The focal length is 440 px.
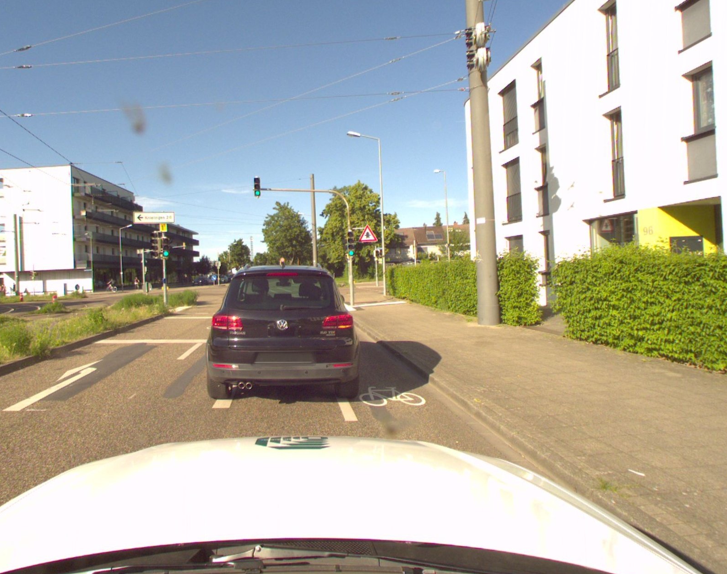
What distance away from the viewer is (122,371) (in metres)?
6.59

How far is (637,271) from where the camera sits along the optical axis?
7465 mm

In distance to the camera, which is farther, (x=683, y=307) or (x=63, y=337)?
(x=63, y=337)

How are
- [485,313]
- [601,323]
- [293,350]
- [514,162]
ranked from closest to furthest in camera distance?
[293,350], [601,323], [485,313], [514,162]

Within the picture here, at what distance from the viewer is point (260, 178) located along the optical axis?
743 inches

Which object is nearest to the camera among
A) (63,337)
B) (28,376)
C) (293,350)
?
(293,350)

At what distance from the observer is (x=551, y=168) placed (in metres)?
15.5

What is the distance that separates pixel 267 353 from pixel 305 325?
527 millimetres

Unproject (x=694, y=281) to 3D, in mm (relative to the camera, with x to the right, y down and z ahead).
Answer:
(4168, -93, 6650)

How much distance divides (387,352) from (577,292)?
3522 millimetres

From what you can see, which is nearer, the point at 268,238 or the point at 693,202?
the point at 693,202

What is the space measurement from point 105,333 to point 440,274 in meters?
10.4

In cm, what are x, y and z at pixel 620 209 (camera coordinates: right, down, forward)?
(643, -203, 1284)

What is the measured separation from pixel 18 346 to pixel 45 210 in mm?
56188

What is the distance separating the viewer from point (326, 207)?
5040 centimetres

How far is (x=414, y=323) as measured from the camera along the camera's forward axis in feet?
40.3

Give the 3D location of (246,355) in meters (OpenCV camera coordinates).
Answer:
(-1.30, 0.73, 4.68)

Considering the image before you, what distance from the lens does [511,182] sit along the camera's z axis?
18406 mm

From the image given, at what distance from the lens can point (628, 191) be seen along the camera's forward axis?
12.5 metres

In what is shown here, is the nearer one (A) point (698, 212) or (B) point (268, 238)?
(A) point (698, 212)

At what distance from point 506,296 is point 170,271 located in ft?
229

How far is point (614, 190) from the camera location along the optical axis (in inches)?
522

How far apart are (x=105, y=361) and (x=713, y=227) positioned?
13.6 metres
